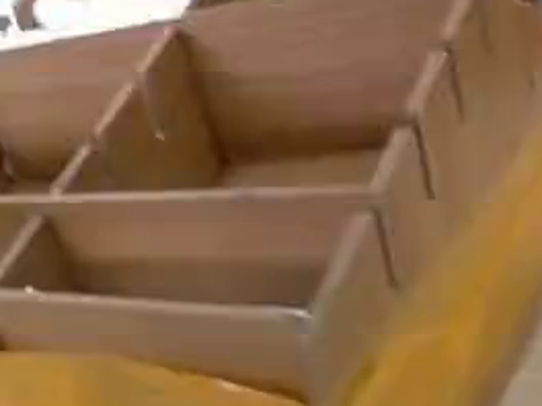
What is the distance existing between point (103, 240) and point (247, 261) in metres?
0.038

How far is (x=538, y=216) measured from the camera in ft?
0.840

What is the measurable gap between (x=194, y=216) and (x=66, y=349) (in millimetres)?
39

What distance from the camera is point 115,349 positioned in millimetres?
188

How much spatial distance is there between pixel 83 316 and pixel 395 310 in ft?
0.212

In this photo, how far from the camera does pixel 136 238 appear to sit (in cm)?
21.2

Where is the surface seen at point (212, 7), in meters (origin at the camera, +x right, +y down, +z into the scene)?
(-0.016, -0.055, 0.249)

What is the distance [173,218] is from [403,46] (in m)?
0.077

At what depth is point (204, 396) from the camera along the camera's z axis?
0.176 metres

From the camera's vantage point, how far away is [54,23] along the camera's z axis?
0.312 metres

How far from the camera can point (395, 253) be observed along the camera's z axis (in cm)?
18.6

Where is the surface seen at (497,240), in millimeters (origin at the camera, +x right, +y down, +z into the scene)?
(61, 10, 231)

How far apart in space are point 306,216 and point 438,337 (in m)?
0.045

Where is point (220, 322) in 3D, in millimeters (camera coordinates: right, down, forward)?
(-9, 22, 169)

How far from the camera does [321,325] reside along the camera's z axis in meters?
0.164

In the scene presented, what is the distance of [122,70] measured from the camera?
10.75 inches

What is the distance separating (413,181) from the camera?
0.193 meters

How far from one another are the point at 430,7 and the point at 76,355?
12.0 centimetres
